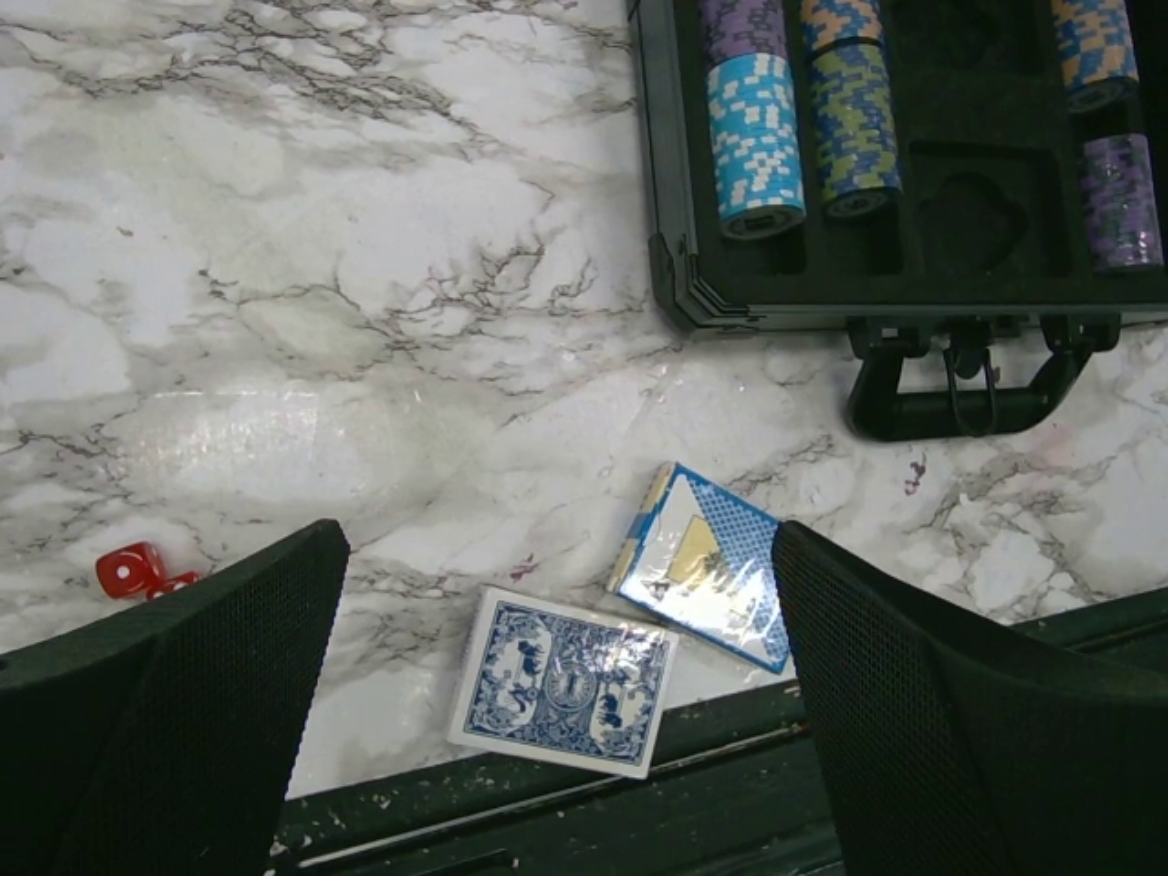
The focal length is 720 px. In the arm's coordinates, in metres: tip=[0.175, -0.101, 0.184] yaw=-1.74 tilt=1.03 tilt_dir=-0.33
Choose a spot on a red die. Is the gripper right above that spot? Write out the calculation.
Red die: at (132, 570)
Spot straight below the gripper: (468, 539)
Error right in the image ≈ -0.128 m
Error up in the image ≈ -0.013 m
Image right, in the arm's axes = (cos(yaw), sin(yaw)) = (cos(-1.74), sin(-1.74)) = (-0.168, -0.986)
Image up, in the arm's axes = (-sin(yaw), cos(yaw)) = (0.986, -0.168)
Move = error right × image right + error up × image up = -0.128 × (-0.168, -0.986) + (-0.013) × (0.986, -0.168) = (0.009, 0.128) m
New position = tip + move = (0.175, -0.101) + (0.009, 0.128) = (0.184, 0.027) m
Distance to move = √(0.009² + 0.128²) = 0.128 m
Lined up (within 0.02 m)? 0.128 ≥ 0.02, so no
